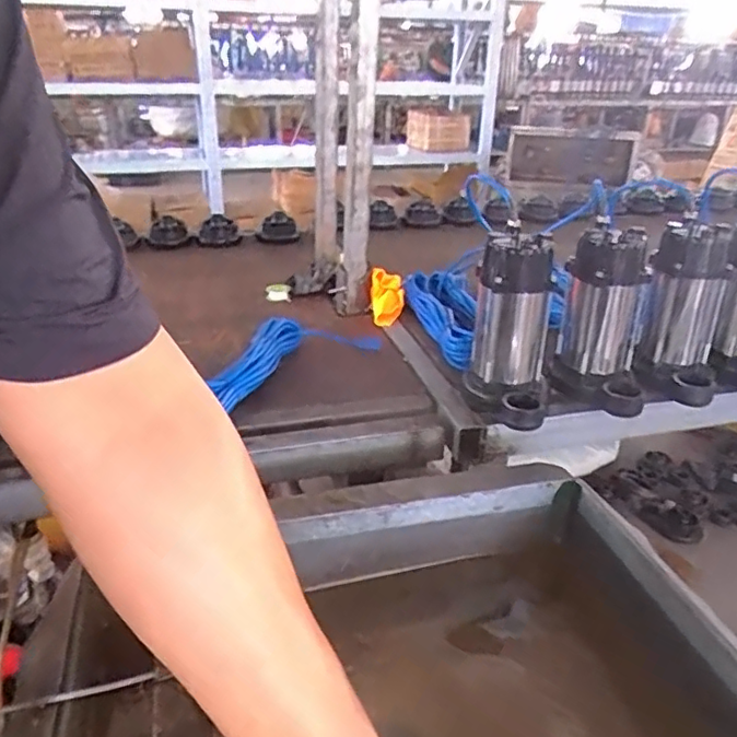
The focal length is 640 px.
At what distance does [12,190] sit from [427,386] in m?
0.771

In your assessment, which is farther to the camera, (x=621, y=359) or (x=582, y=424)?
(x=621, y=359)

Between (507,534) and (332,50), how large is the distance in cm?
90.1

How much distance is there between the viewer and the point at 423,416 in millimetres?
898

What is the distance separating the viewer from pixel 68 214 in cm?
28.8

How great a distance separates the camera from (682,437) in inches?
85.22

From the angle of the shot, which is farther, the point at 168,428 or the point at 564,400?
the point at 564,400

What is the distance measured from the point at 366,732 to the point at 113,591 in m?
0.161

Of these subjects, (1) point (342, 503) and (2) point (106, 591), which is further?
(1) point (342, 503)

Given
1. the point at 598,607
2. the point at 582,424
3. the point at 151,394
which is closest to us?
the point at 151,394

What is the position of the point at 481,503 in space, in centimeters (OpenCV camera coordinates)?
(13.2, 15.7, 74.0)

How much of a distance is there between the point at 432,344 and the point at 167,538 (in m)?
0.813

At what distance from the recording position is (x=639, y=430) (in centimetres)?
91.9

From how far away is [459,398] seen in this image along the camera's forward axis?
3.030ft

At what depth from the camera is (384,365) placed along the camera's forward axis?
1.052 metres

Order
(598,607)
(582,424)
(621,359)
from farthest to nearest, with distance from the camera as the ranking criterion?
(621,359)
(582,424)
(598,607)

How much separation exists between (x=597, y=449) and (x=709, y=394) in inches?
41.98

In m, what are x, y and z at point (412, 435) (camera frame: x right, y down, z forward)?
(0.060, 0.091, 0.858)

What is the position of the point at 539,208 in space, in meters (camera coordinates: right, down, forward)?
(0.507, -0.474, 1.883)

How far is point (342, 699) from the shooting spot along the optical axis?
1.171 ft

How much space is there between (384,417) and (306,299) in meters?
0.516

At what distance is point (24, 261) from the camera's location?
0.855 feet

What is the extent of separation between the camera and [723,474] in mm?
2025
